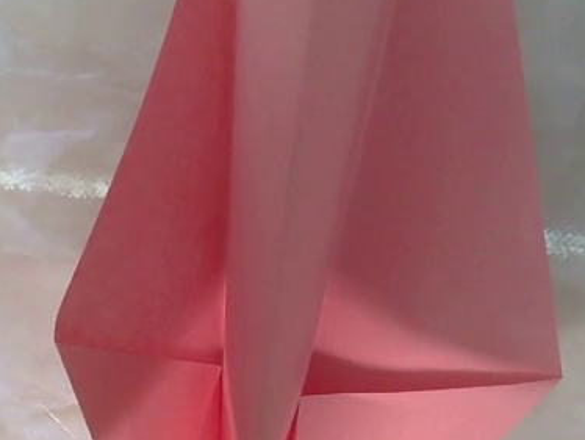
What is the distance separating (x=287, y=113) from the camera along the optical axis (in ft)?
0.383

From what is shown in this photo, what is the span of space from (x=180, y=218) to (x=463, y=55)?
0.214ft

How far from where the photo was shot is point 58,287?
13.9 cm

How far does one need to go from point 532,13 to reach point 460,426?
0.281ft

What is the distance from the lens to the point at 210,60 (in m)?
0.121

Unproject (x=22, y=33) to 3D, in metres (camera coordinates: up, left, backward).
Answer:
(0.041, 0.059, -0.134)

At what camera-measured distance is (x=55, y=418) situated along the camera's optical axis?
0.142 m

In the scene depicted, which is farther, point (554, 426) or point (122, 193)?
point (554, 426)

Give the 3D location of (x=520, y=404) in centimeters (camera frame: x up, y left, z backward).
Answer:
(-4.0, -4.9, -13.6)

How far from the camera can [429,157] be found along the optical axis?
0.129m

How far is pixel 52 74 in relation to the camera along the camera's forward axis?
13.5cm

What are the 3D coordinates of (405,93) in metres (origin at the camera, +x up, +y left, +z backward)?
(0.025, -0.022, -0.128)

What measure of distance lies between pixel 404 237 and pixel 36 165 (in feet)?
0.271

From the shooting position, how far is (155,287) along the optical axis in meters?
0.113

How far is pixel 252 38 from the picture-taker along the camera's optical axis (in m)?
0.118

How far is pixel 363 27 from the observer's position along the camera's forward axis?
12.4 centimetres

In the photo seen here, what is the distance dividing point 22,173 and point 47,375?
0.049 m

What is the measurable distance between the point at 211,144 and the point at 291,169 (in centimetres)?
1.6

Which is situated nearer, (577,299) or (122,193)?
(122,193)

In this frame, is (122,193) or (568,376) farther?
(568,376)

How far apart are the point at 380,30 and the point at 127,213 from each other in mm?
60
